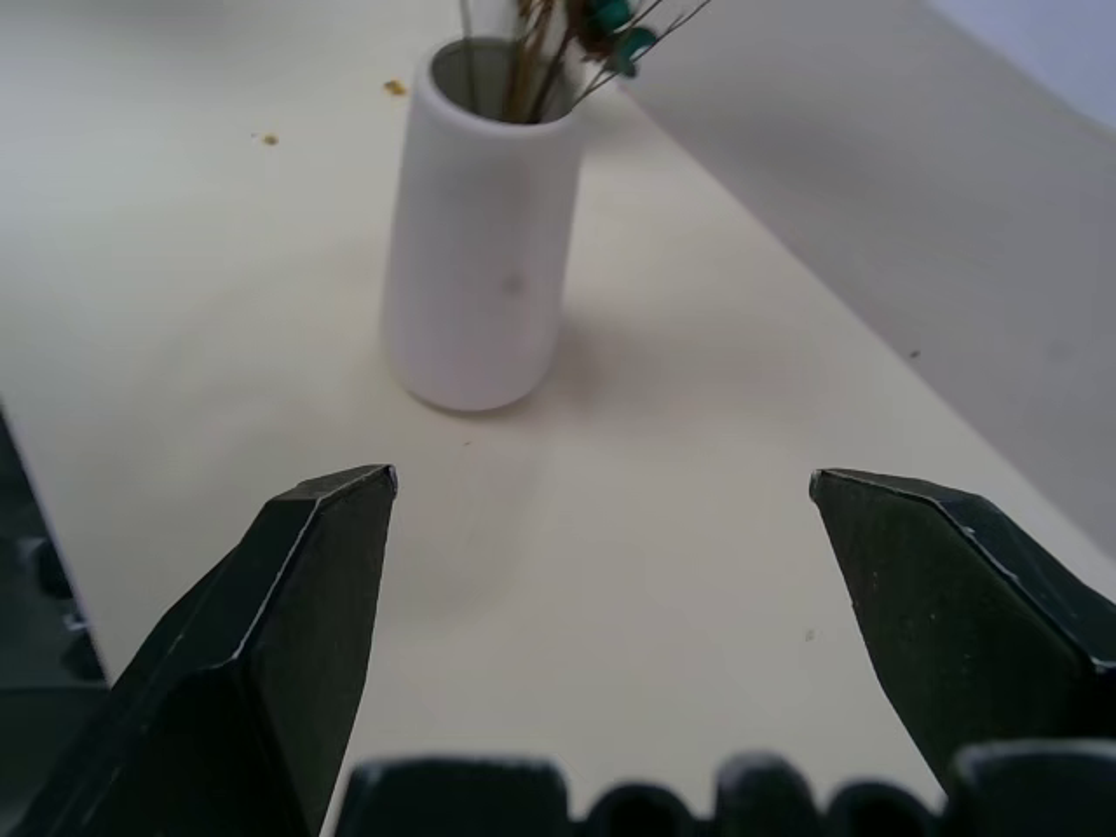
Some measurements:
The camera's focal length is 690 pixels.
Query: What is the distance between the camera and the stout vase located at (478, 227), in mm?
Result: Around 233 mm.
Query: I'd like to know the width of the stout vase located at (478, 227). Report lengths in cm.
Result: Around 6.4 cm.
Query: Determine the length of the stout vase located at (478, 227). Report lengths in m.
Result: Around 0.142 m.
